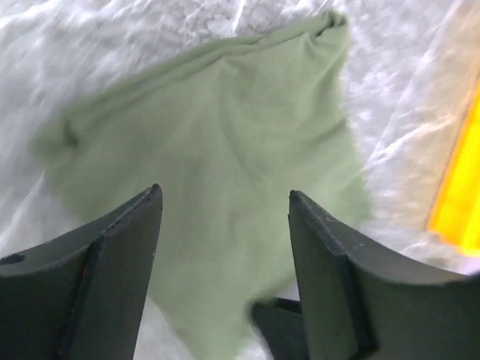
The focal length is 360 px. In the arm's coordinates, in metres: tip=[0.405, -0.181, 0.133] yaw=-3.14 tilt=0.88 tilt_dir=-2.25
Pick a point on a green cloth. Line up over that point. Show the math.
Green cloth: at (234, 124)
Spot straight below the gripper: (126, 147)
Offset right in the image ≈ 0.088 m
Offset up in the image ≈ 0.009 m
Image right, in the arm's axes = (cos(yaw), sin(yaw)) = (cos(-3.14), sin(-3.14)) = (-1.000, -0.002)
Image up, in the arm's axes = (-sin(yaw), cos(yaw)) = (0.002, -1.000)
Move = offset right × image right + offset up × image up = 0.088 × (-1.000, -0.002) + 0.009 × (0.002, -1.000) = (-0.088, -0.009) m
Target = tip + move = (0.405, -0.181) + (-0.088, -0.009) = (0.317, -0.190) m
Distance to move = √((-0.088)² + (-0.009)²) = 0.088 m
Lined up already (within 0.02 m)? 0.088 ≥ 0.02, so no
